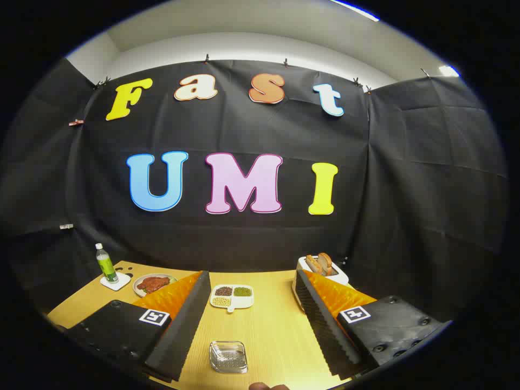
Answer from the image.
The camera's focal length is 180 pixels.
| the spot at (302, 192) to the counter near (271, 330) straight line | 616 millimetres |
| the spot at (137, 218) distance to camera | 688 millimetres |
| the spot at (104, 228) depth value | 672 millimetres |
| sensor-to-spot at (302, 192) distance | 756 millimetres |
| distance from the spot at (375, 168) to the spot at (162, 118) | 1035 millimetres |
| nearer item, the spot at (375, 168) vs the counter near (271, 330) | the counter near (271, 330) |
